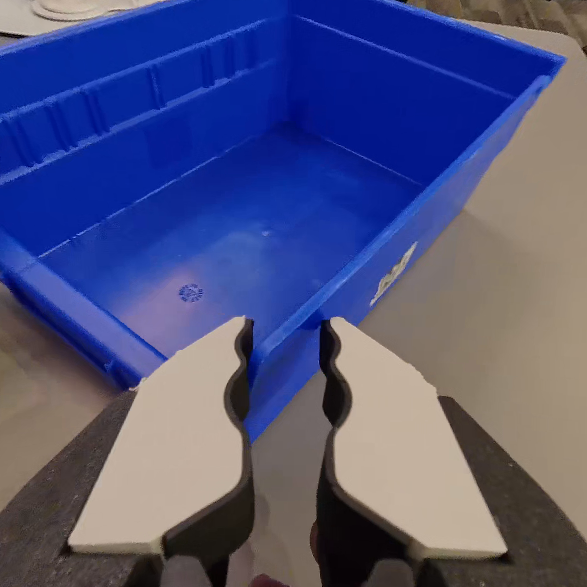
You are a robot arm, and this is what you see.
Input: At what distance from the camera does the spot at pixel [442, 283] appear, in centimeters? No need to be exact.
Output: Close to 28 centimeters.
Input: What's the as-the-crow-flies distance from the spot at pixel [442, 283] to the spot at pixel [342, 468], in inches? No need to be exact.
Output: That's roughly 9 inches.
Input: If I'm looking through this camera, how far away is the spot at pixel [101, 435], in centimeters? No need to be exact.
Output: Around 8 centimeters.
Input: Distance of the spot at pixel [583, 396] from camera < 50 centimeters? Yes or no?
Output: yes
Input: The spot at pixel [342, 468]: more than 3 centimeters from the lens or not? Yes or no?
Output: yes
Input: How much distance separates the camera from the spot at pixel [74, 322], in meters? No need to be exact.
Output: 0.16 meters.
